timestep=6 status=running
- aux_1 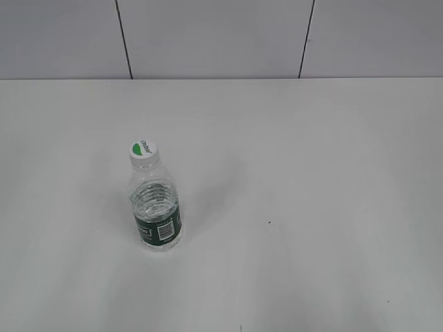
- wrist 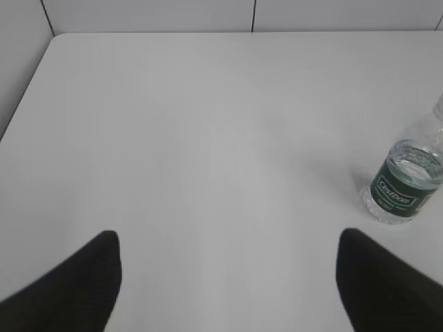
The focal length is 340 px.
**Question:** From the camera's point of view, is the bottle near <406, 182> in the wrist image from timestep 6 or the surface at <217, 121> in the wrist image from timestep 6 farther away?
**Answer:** the surface at <217, 121> in the wrist image from timestep 6

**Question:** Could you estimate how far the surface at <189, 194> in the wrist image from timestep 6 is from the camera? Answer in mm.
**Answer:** approx. 428 millimeters

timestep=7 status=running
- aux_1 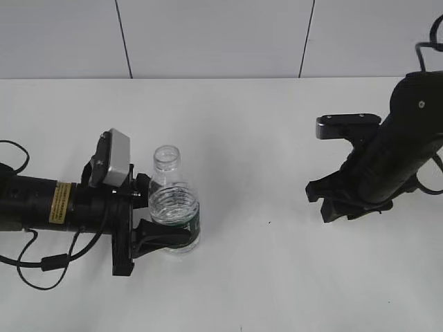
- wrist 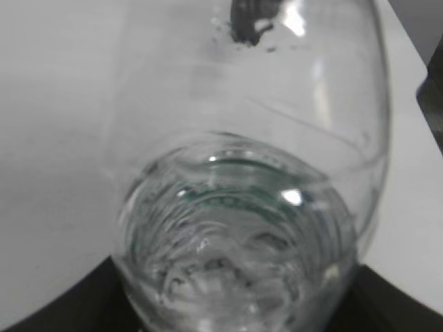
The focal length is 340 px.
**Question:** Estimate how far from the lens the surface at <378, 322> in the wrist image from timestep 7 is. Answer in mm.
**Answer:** approx. 69 millimeters

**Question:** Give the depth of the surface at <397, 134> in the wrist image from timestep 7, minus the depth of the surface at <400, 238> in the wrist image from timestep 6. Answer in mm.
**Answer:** -150 millimeters

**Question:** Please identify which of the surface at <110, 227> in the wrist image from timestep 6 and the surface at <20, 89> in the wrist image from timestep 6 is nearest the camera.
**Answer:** the surface at <110, 227> in the wrist image from timestep 6

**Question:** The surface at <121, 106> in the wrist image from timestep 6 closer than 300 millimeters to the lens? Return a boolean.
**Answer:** false

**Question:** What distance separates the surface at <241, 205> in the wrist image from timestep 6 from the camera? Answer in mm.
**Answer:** approx. 418 millimeters

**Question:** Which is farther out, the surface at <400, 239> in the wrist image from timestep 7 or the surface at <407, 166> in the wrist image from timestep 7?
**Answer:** the surface at <407, 166> in the wrist image from timestep 7

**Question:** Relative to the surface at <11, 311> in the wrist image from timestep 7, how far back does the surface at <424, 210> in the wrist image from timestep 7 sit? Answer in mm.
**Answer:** approx. 46 millimeters

